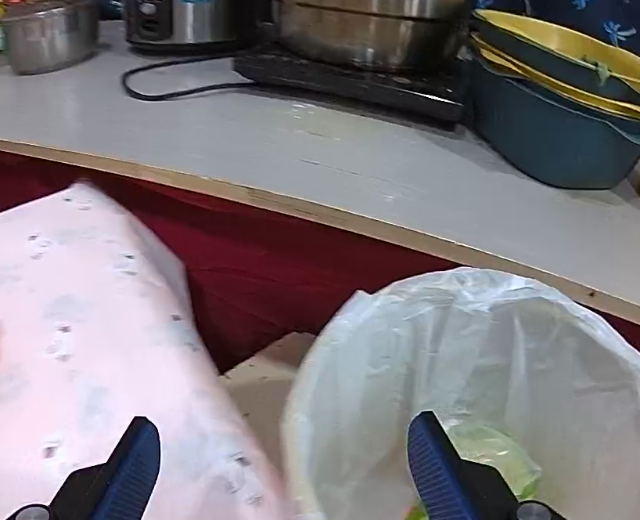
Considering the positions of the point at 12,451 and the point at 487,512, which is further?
the point at 12,451

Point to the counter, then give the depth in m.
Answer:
[357, 176], 0.411 m

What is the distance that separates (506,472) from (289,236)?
1.053 ft

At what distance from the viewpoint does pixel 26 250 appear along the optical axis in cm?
33.8

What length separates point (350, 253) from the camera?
477 millimetres

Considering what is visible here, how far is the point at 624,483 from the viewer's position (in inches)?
9.99

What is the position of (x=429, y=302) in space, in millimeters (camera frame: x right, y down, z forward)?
(75, 28, 323)

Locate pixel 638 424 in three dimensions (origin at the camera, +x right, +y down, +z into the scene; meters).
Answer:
(0.218, 0.105, 0.259)

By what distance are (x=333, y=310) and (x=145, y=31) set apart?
51.2 cm

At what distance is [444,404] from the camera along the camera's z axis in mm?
376

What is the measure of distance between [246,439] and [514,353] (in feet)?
0.69

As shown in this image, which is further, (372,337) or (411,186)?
(411,186)

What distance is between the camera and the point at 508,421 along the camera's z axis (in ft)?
1.18

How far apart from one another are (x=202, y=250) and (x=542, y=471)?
1.456 ft

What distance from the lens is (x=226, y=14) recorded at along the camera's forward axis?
669 mm

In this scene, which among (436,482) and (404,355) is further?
(404,355)

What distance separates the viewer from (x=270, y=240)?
0.53m

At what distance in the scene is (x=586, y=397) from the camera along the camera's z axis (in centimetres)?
31.0
